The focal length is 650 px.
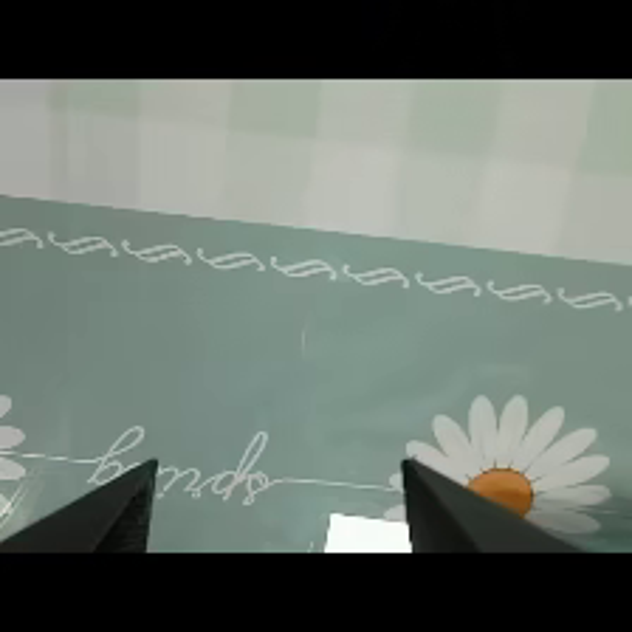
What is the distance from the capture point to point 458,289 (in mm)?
322

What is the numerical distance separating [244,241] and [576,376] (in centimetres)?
18.6

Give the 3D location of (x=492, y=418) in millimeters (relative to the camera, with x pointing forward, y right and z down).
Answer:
(343, 116, 35)

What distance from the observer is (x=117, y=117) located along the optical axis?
298 millimetres

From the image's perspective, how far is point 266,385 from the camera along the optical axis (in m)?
0.34

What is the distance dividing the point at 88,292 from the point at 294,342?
0.11 metres

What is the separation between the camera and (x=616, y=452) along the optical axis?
0.35 meters

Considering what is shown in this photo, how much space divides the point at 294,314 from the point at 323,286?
20 millimetres

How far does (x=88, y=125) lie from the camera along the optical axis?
0.30 meters

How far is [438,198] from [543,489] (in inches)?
6.73

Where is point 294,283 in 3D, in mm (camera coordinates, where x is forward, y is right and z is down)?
(321, 10, -34)

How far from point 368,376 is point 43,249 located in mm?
174

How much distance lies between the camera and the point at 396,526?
0.36 metres

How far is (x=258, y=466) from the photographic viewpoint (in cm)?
35.1

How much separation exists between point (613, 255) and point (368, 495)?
17.6 cm

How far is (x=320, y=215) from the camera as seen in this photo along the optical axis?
313 mm

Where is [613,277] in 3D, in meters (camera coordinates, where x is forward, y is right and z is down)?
(0.322, 0.168, -0.037)

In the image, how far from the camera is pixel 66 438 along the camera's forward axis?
1.132 ft
